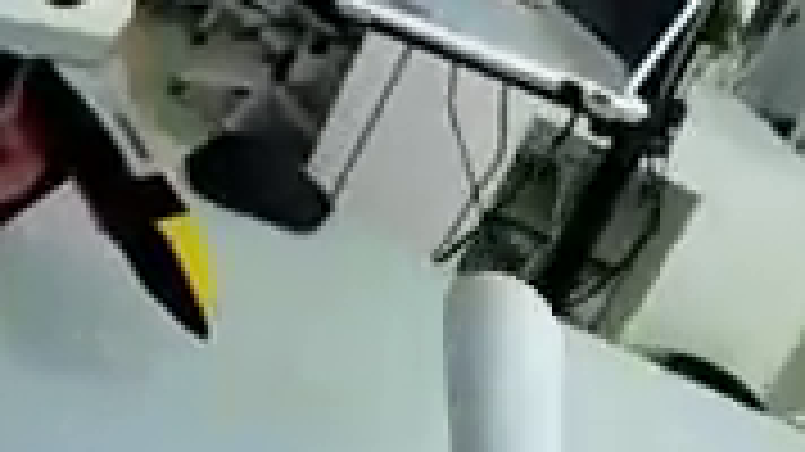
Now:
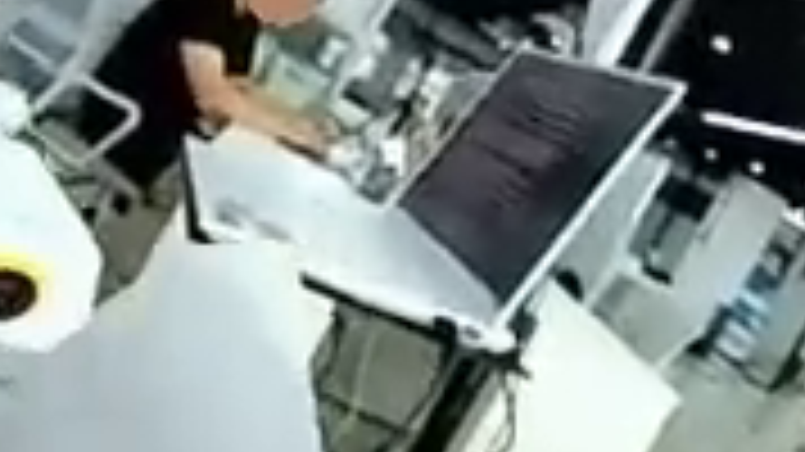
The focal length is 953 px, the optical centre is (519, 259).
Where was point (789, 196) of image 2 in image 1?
out of view
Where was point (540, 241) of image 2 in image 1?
[670, 14]
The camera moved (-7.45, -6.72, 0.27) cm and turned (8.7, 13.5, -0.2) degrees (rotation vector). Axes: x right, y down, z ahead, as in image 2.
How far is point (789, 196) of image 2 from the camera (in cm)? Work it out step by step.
In image 1: out of view, so can't triangulate
Depth by eye ~ 538.3 cm
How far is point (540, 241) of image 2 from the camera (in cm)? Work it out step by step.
In image 1: (670, 14)
Lens distortion: too large to triangulate
Depth by eye ~ 75.6 cm
